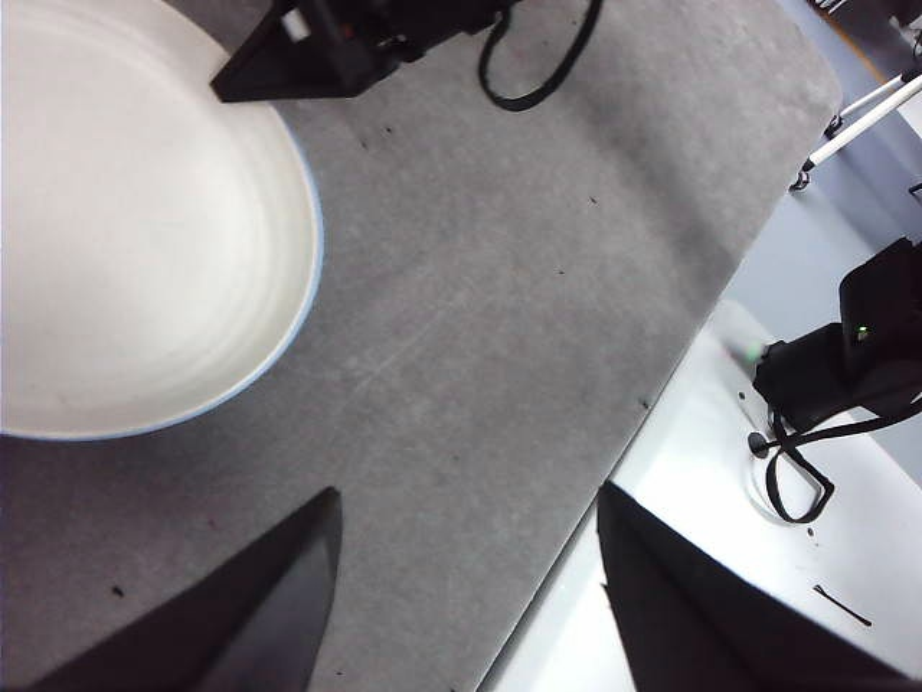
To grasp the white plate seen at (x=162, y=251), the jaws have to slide left.
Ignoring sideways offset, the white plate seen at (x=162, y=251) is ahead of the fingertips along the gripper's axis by 183 mm.
